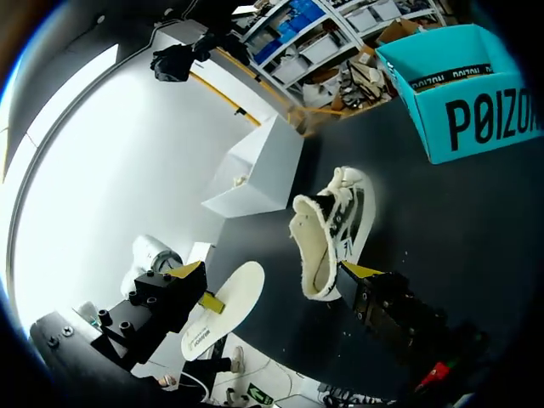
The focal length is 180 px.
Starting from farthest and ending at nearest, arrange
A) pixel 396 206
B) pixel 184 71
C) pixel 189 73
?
pixel 189 73
pixel 184 71
pixel 396 206

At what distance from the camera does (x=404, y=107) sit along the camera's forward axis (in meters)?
0.331

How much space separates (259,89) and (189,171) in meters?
1.367

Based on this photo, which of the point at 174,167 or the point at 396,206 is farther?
the point at 174,167

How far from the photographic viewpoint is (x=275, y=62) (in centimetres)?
189.4

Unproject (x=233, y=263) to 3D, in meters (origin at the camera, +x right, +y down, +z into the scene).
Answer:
(-0.133, 0.208, 0.570)

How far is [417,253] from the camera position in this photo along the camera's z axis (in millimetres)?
200

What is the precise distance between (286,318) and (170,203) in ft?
4.627

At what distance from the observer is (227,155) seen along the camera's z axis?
2.689ft

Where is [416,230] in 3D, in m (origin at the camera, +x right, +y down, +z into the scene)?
(0.231, 0.047, 0.219)

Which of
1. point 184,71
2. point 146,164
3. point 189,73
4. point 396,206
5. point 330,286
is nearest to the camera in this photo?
point 330,286

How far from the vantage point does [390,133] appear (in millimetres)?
342

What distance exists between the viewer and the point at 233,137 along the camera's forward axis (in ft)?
5.955

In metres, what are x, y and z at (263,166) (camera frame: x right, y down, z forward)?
(-0.027, -0.096, 0.478)

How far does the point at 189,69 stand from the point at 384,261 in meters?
1.613

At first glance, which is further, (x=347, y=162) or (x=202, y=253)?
(x=202, y=253)

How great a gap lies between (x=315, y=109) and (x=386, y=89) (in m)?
0.886

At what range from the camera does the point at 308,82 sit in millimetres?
2088

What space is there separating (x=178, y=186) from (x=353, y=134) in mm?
1453

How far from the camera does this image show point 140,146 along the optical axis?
4.033ft

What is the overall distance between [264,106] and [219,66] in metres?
0.803

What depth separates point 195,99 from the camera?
158.2 centimetres

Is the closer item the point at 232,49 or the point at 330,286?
the point at 330,286
